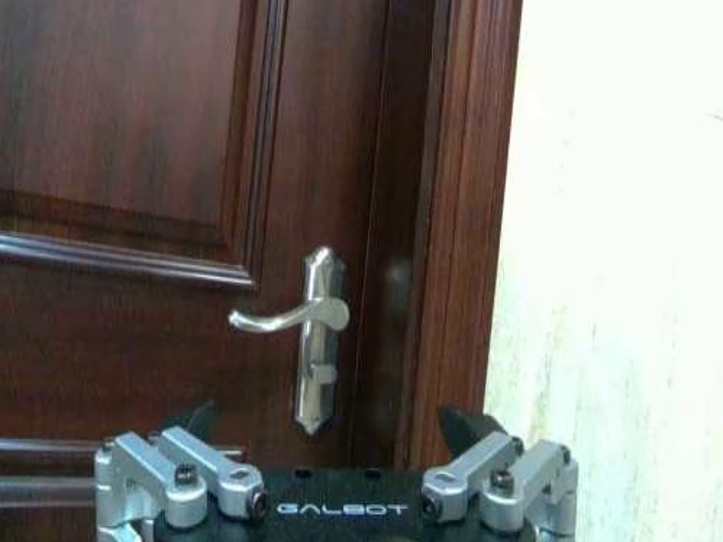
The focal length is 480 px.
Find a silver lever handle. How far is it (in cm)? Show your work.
Location: (328, 310)
Edge pixels: (229, 317), (348, 313)
Size in pixels = √((348 - 229)² + (317 - 313)²) = 119 px
Real size ≈ 11.5 cm
Depth = focal length × real size / size in pixels = 480 × 11.5 / 119 = 46.4 cm
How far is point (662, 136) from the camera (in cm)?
51.5
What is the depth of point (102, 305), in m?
0.44
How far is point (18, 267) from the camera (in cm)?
41.7
